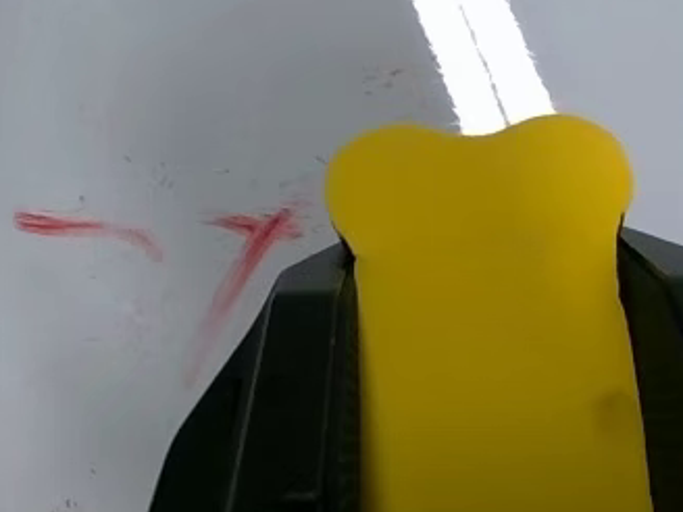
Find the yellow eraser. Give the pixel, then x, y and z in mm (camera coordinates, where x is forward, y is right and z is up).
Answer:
(498,404), at (82, 16, -15)

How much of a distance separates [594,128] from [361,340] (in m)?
0.039

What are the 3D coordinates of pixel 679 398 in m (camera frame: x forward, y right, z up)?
(0.072, 0.030, -0.013)

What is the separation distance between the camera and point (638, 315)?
85 millimetres

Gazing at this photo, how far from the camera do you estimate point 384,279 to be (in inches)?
3.57

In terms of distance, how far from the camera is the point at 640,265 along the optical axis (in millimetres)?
86

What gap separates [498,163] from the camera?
0.315 ft

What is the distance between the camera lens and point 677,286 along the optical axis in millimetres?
81

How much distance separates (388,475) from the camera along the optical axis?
81 millimetres

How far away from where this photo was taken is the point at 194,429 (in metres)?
0.071

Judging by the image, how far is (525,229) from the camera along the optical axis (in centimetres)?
9.1

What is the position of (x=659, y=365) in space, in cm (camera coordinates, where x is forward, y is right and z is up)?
(7.8, 3.0, -1.0)

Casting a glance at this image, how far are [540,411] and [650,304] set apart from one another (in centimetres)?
1.5

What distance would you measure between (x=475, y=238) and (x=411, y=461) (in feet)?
0.083

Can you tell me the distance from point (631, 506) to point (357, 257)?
38mm
